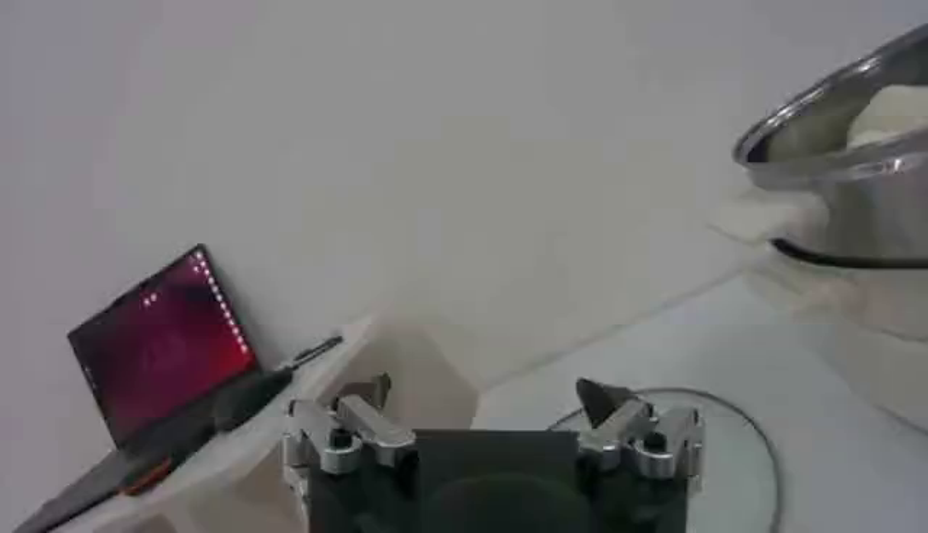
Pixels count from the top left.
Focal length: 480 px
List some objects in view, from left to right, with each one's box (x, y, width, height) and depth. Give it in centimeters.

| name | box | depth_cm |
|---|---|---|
| open laptop | [16, 245, 244, 288] | 87.4 |
| black pen | [287, 333, 57, 36] | 71.2 |
| white electric pot | [712, 188, 216, 242] | 29.6 |

